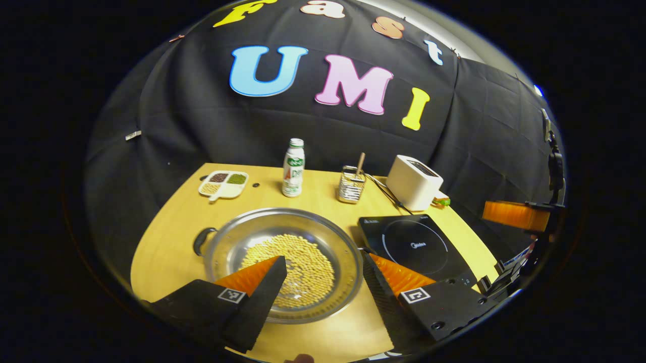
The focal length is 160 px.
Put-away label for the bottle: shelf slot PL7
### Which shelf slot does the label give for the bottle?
The label gives shelf slot PL7 for the bottle.

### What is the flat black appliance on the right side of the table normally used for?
Heating or cooking food

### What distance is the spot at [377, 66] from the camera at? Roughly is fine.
Around 549 mm.

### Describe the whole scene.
A gripper with orange fingers reaches over a light wooden table holding a large metal pan with small yellow pieces in it. Around the pan are a divided white dish, a bottle, a holder with something sticking out of it, a white appliance and a black cooktop. Behind the table hangs black fabric with colorful letters on it.

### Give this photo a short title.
Robot gripper over a tabletop cooking setup

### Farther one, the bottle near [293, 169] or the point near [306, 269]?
The bottle.

